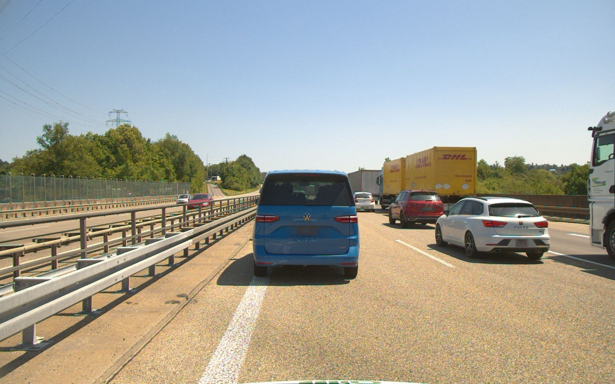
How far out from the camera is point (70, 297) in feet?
15.4

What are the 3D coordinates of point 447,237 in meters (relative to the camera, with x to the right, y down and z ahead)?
(3.78, 1.30, 14.51)

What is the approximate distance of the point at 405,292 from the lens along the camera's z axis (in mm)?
7956

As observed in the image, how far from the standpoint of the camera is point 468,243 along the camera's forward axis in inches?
506

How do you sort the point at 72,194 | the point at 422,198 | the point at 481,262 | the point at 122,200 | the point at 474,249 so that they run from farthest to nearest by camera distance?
1. the point at 122,200
2. the point at 72,194
3. the point at 422,198
4. the point at 474,249
5. the point at 481,262

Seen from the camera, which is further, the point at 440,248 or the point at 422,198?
the point at 422,198

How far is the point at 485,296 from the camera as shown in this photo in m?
7.68

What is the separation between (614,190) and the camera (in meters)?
12.4

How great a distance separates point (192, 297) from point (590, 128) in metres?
10.9

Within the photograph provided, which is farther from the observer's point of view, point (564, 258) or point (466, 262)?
point (564, 258)

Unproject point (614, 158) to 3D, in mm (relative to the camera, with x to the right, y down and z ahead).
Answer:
(7231, -685, 12399)

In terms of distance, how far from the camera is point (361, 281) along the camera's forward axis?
8.91 meters

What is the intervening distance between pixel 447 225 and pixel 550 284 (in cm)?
566

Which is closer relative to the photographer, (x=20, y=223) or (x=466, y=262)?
(x=20, y=223)

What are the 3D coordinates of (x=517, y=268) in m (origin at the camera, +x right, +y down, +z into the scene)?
(4.23, 1.56, 10.70)

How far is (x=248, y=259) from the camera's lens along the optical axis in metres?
11.7

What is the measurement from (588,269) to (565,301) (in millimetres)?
3737

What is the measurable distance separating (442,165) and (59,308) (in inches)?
1076

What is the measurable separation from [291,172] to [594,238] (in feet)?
29.5

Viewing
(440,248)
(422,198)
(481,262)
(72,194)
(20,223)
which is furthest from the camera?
(72,194)

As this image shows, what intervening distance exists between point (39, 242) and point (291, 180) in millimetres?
5116

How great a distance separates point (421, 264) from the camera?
10974 mm

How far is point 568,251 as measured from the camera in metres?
13.8
